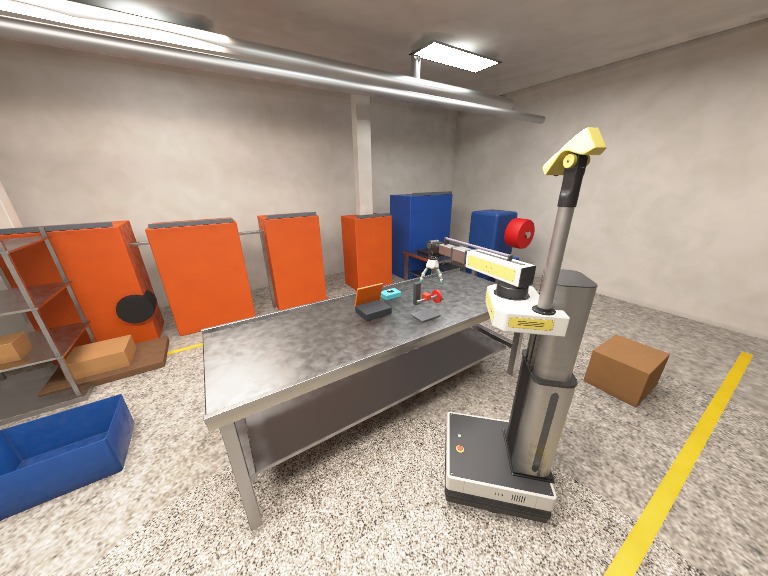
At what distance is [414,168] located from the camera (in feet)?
19.752

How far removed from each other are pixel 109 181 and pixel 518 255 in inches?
264.43

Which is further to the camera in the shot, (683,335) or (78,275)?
(683,335)

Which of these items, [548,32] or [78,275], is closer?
[78,275]

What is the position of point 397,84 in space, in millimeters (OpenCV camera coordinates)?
(160, -2405, 3245)

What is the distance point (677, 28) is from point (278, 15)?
422.3 cm

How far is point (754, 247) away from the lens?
3.163 metres

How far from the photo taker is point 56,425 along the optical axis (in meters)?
1.968

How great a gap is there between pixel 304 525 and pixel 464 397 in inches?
59.56

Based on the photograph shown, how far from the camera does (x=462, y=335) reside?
282.7 centimetres

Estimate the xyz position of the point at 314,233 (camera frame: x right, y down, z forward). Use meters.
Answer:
(-1.017, -0.797, 4.017)

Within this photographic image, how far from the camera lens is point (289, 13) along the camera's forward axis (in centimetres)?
261.8

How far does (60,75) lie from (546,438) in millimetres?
5804

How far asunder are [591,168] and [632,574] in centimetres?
486.5

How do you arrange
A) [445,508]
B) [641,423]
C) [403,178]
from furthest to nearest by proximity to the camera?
[403,178]
[641,423]
[445,508]

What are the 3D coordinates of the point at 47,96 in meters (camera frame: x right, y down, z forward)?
(-3.831, -2.180, 3.126)

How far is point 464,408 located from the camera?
2326mm

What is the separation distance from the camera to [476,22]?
110.75 inches

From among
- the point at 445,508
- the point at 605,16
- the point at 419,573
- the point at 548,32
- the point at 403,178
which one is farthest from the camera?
the point at 403,178

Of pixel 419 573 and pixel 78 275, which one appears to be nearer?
pixel 419 573

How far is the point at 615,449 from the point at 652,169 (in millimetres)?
3847

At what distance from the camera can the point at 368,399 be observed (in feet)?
6.623

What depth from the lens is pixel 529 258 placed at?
5.457 m
